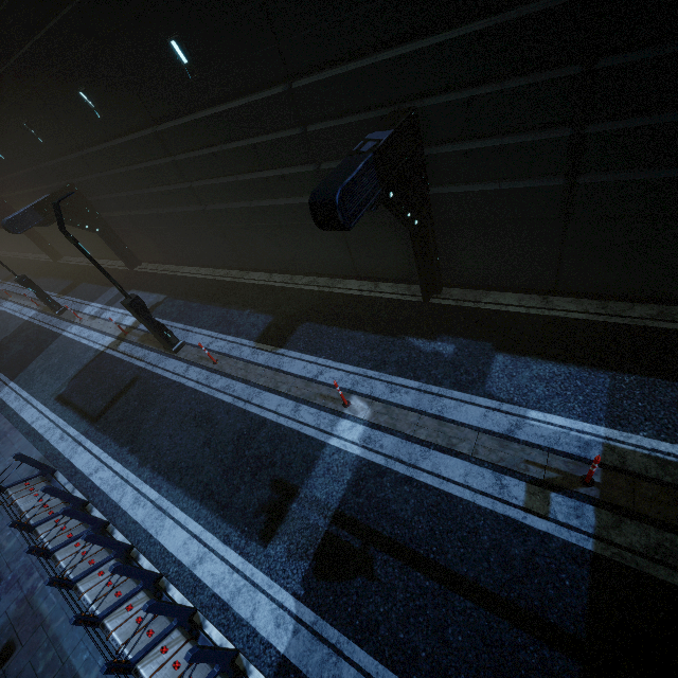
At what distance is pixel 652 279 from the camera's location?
24.7 feet

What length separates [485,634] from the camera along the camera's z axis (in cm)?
501

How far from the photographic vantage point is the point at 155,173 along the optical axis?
42.7 ft

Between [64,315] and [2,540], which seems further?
[64,315]

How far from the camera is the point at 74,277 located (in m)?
22.4

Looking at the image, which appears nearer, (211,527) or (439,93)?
(439,93)

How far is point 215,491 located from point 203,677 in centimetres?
332

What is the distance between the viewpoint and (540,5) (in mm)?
5234

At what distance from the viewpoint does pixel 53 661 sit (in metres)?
6.66

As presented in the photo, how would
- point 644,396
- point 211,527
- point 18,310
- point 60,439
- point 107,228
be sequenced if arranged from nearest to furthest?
point 644,396 < point 211,527 < point 60,439 < point 107,228 < point 18,310

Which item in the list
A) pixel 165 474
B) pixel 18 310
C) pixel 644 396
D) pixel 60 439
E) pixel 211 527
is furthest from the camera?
pixel 18 310

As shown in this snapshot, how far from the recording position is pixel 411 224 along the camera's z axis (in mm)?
8219

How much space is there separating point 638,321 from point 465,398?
4.22 m

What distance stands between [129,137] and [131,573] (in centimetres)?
1360

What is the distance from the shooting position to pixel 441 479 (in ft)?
21.9

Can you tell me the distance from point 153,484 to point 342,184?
8635 mm

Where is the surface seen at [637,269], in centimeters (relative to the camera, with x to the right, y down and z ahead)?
(662, -154, 753)

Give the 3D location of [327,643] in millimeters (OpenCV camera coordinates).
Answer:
(-181, 4955, 5516)

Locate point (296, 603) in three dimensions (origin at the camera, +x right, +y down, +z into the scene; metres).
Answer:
(-0.76, 4.71, 6.04)

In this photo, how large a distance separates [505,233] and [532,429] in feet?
15.4

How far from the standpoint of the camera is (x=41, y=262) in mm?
27688

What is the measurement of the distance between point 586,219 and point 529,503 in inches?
234

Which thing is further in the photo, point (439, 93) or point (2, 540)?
point (2, 540)
